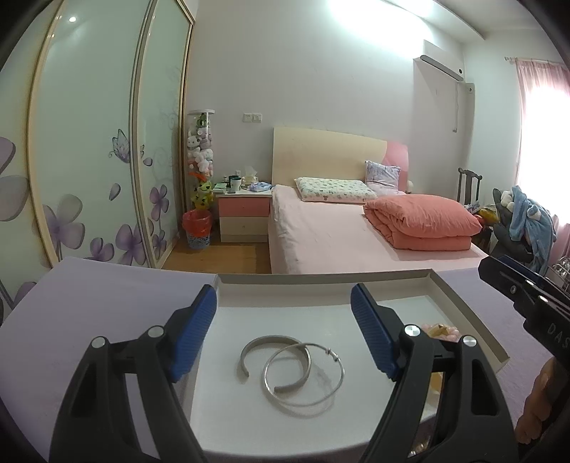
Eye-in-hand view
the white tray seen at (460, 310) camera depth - 217mm
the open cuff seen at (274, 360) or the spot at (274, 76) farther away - The spot at (274, 76)
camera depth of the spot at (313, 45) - 1569mm
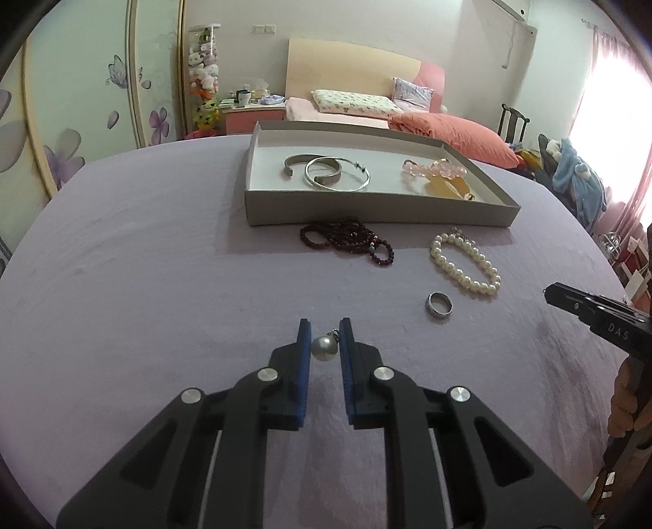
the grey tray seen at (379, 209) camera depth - 215mm
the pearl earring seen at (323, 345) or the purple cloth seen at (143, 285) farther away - The purple cloth
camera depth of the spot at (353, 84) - 1720mm
